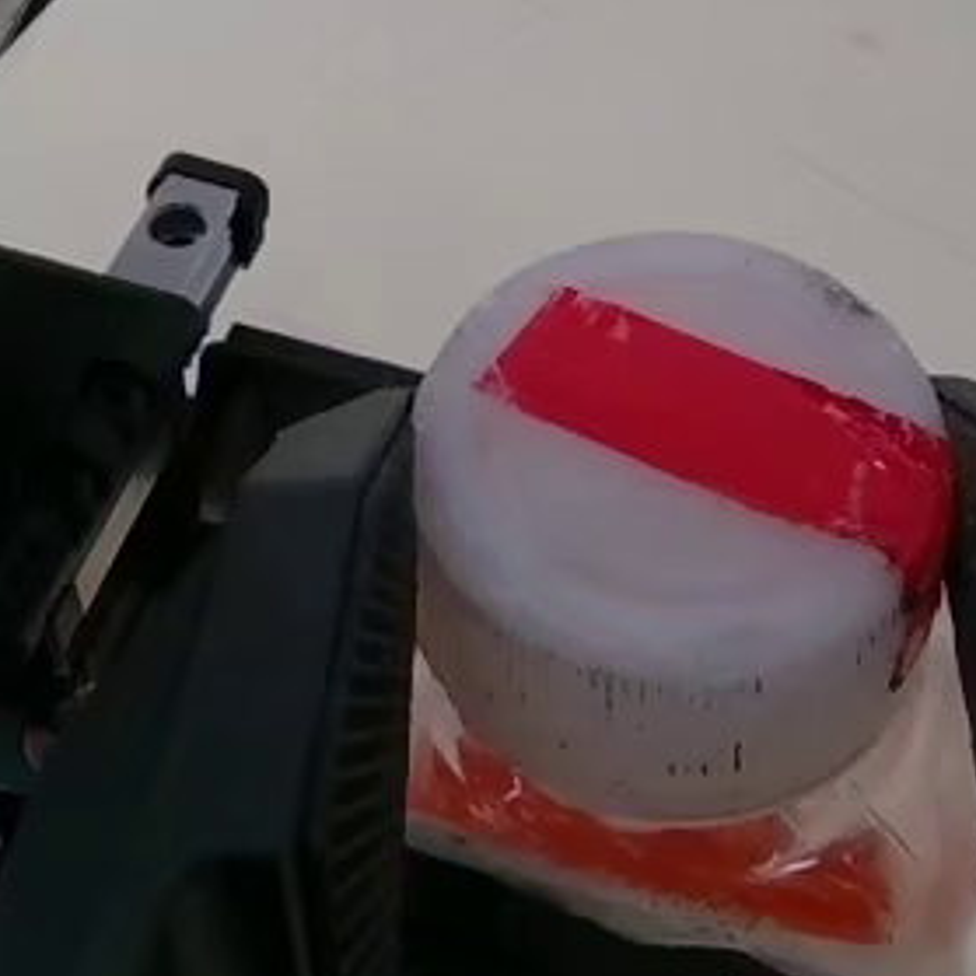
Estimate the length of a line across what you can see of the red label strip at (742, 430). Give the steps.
Physical span: about 3.1 cm
Opposite edges: (541, 307), (944, 554)
Apparent span = sqrt((944 - 541)^2 + (554 - 307)^2) = 473 px
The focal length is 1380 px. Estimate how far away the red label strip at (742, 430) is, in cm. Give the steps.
Depth = focal length * physical span / apparent span = 1380 * 3.1 / 473 = 9.0 cm
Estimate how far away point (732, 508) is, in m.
0.088
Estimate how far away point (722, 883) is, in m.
0.111
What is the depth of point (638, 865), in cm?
11.0
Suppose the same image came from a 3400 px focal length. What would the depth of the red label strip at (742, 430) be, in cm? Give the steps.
Depth = focal length * physical span / apparent span = 3400 * 3.1 / 473 = 22.3 cm
